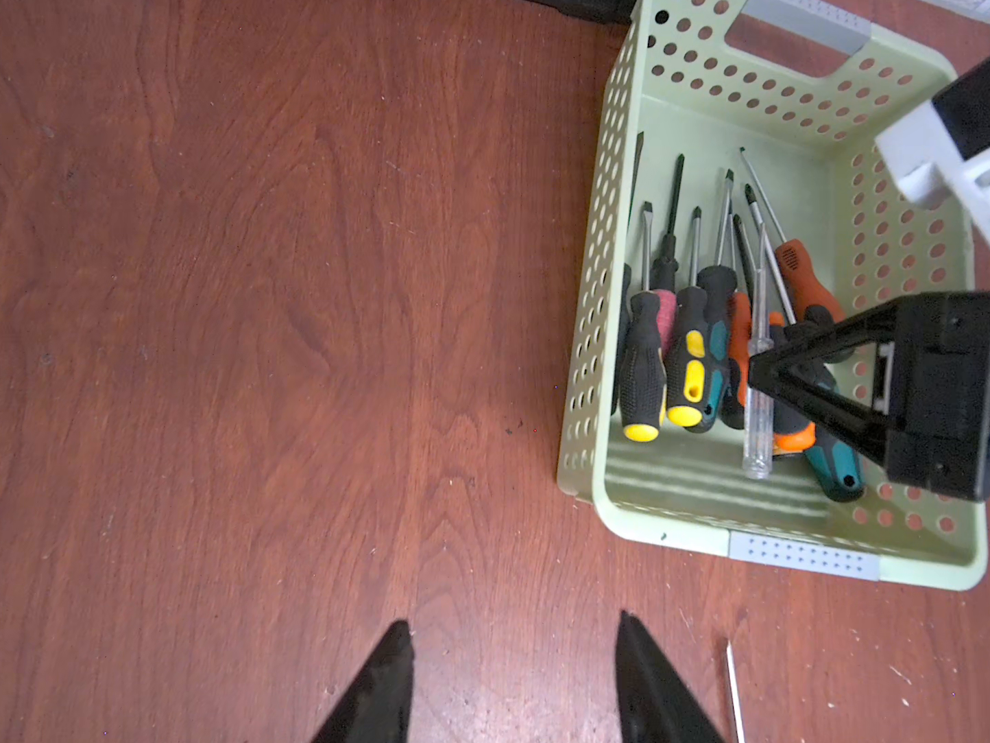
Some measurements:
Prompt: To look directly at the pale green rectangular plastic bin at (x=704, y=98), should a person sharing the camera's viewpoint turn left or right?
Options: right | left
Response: right

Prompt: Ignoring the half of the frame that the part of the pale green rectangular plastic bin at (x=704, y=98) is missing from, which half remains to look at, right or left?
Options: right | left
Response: right

